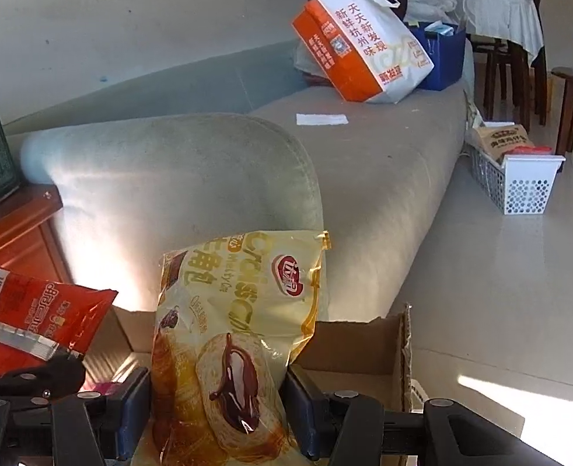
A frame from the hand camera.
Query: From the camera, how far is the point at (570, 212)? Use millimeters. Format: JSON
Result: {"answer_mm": 1277}
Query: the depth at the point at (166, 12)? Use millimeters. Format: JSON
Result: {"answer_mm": 1054}
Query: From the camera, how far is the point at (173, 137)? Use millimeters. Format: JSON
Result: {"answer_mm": 342}
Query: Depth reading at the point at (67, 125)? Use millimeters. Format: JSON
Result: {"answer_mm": 821}
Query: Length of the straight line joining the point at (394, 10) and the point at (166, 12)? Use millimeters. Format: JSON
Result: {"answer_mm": 739}
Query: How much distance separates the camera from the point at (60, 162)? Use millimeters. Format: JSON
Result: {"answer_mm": 409}
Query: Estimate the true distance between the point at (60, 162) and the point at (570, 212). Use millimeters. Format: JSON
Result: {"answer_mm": 1500}
